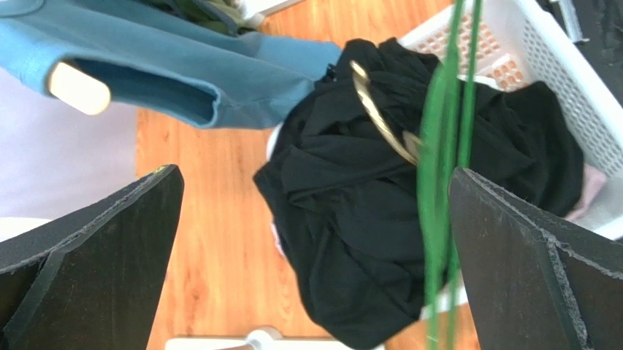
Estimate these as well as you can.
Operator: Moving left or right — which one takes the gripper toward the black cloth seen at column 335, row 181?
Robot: Right
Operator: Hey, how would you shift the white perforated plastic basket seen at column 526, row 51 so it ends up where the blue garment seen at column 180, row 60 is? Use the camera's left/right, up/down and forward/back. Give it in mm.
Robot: Left: 373 mm, down: 14 mm and back: 22 mm
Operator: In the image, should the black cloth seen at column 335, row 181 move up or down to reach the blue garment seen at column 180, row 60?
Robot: Up
